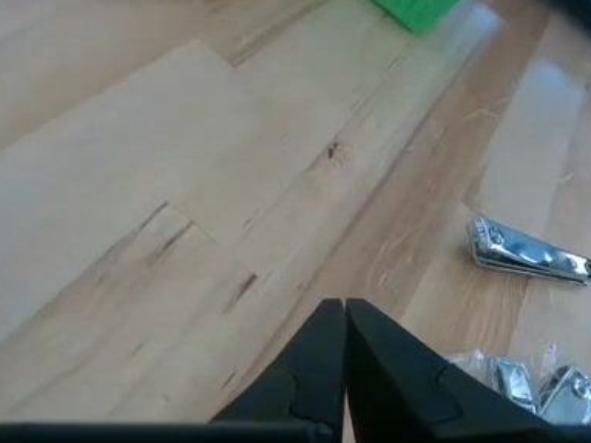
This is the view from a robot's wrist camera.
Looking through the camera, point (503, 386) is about sixteen centimetres away.
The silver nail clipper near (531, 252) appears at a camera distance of twenty-one centimetres.
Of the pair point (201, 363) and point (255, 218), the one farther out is point (255, 218).
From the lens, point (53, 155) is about sixteen centimetres away.
